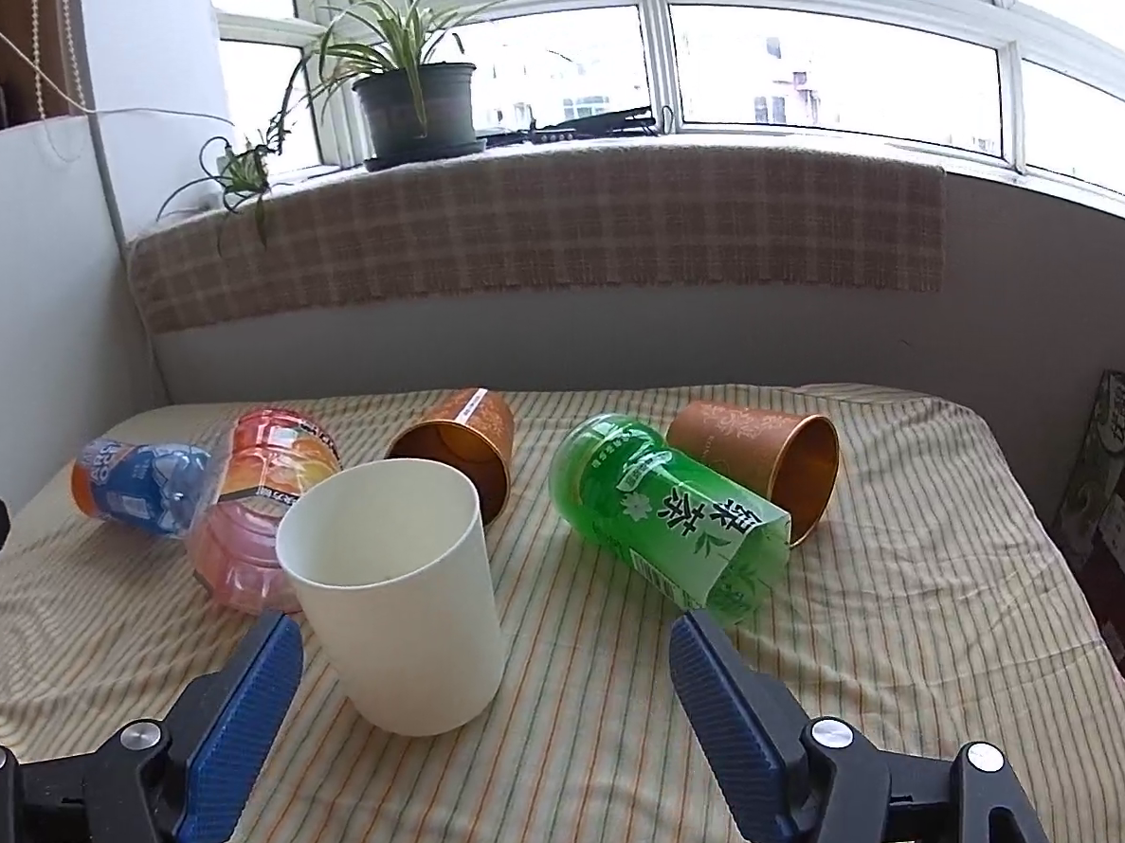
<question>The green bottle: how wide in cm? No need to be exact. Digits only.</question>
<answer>6</answer>
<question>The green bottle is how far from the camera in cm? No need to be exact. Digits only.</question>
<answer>23</answer>
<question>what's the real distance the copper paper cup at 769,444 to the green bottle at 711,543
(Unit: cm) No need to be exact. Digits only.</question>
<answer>7</answer>
